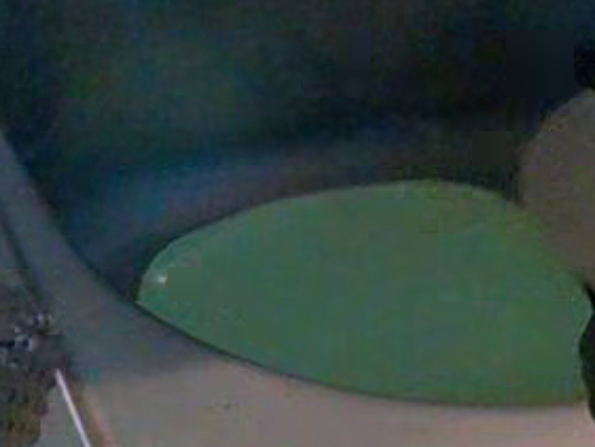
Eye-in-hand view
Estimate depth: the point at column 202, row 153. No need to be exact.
506 millimeters.
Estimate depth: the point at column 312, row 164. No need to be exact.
529 millimeters.
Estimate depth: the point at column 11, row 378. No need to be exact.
86 millimeters.
